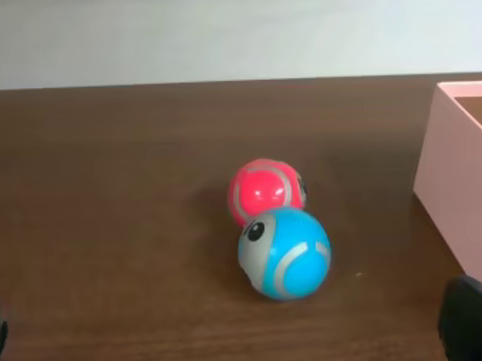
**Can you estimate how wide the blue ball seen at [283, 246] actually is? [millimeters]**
56

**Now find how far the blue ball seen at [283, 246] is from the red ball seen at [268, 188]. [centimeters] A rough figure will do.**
6

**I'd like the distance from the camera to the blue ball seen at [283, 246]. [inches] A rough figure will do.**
11

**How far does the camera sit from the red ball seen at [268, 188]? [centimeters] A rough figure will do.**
33

